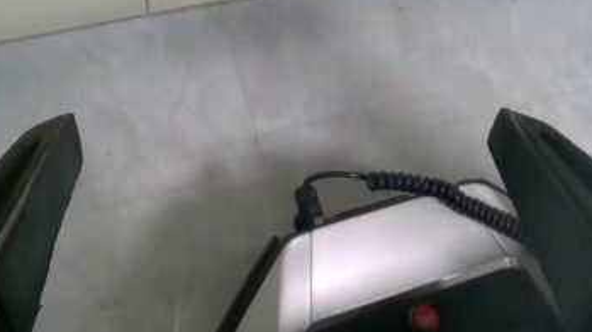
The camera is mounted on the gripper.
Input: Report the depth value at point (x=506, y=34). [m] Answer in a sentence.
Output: Relative to the camera, point (x=506, y=34) sits at a depth of 0.965 m.
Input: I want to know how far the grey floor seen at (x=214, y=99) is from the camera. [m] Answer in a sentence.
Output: The distance from the camera to the grey floor seen at (x=214, y=99) is 0.824 m.
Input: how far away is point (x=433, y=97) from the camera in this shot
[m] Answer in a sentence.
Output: The camera sees point (x=433, y=97) at a depth of 0.912 m.
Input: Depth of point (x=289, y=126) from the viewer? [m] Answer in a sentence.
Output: The z-distance from the camera to point (x=289, y=126) is 0.845 m.
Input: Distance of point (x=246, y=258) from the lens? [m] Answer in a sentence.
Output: The camera depth at point (x=246, y=258) is 0.791 m.
